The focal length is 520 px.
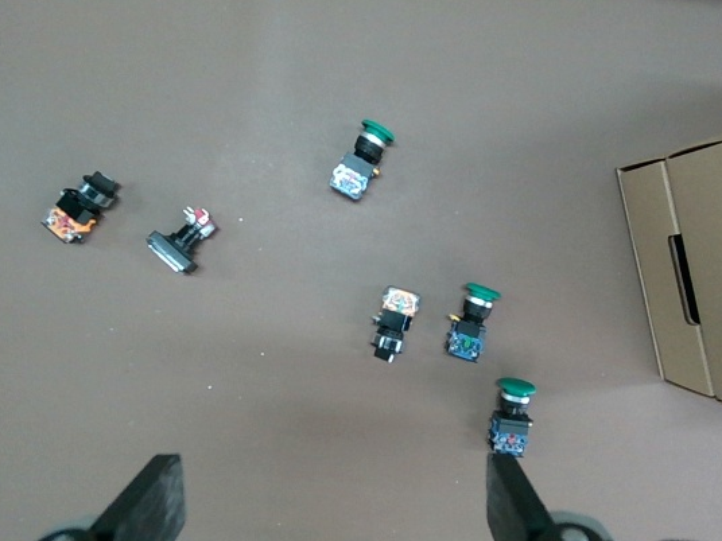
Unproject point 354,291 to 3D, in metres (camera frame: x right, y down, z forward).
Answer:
(-0.006, 0.023, 0.561)

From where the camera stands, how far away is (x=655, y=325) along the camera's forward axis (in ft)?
1.819

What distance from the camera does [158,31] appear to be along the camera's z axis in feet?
1.809

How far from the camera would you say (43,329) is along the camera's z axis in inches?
21.96

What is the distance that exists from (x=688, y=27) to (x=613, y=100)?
0.112 m

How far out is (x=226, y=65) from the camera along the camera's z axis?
0.553 meters

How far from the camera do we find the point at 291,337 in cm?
56.1

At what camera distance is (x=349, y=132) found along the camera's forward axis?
1.824 feet

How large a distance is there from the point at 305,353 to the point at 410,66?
0.325 meters

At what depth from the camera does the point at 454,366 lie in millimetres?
564

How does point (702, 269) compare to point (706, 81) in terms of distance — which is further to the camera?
point (706, 81)

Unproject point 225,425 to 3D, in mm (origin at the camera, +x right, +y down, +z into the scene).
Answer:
(-147, 169, 563)

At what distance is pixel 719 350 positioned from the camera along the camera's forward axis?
1.505ft

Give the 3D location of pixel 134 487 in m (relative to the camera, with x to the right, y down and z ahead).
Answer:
(-0.057, 0.054, 0.129)

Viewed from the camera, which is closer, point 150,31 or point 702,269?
point 702,269

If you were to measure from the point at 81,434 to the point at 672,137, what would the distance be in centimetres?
71.8

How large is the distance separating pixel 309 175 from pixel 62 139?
262 mm

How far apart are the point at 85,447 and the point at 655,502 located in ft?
2.083

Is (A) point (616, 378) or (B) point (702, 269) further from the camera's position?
(A) point (616, 378)

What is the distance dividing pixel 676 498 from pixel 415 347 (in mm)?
344

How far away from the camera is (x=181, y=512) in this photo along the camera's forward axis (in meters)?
0.151
